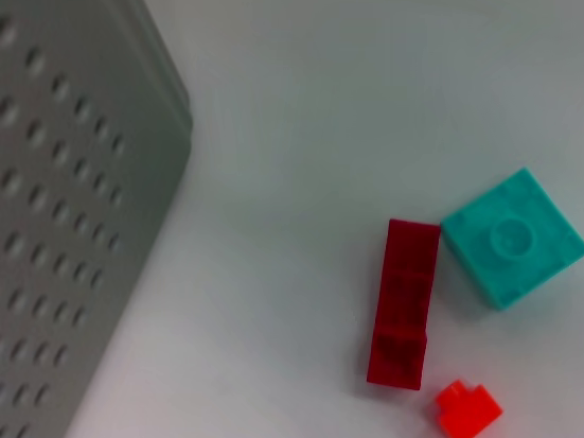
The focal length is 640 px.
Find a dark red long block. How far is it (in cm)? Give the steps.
Pixel: (404, 305)
Edges: (393, 386), (415, 222)
Span in the image = √((415 − 393)² + (386 − 222)²) = 165 px
Physical span ≈ 4.8 cm
Distance = focal length × physical span ÷ span in the image = 640 × 4.8 ÷ 165 = 18.6 cm
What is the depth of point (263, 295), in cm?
20.3
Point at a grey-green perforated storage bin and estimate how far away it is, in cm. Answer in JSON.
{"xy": [74, 215], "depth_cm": 14.7}
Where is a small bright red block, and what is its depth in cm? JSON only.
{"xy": [466, 413], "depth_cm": 18.0}
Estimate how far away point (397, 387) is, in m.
0.194
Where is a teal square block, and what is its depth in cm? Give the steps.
Pixel: (514, 239)
Edges: (463, 271), (557, 208)
Span in the image = √((557 − 463)² + (271 − 208)²) = 113 px
Physical span ≈ 3.4 cm
Distance = focal length × physical span ÷ span in the image = 640 × 3.4 ÷ 113 = 19.3 cm
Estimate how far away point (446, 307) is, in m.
0.200
